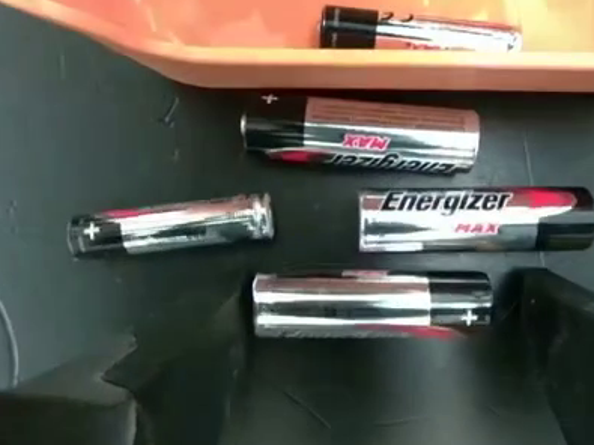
estimated depth of the point at column 239, row 181 (inches): 4.6
the point at column 48, row 65 → the point at column 112, row 36 length (inches): 2.5
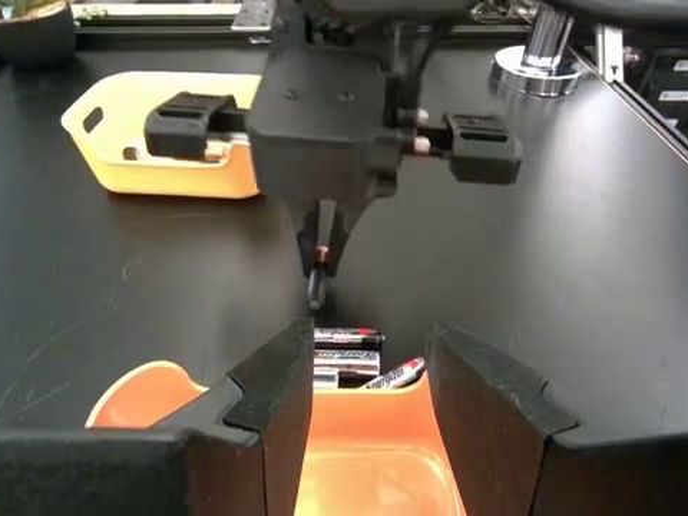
estimated depth of the point at column 366, row 377 (inches): 10.1
the point at column 644, row 429 → the point at column 13, row 245 length (inches): 17.3
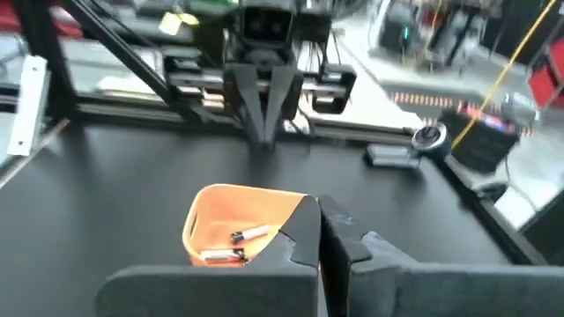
estimated depth of the point at column 367, row 40 (inches): 155.2
the point at column 204, row 283 → the point at column 367, row 40 length (inches): 173.3
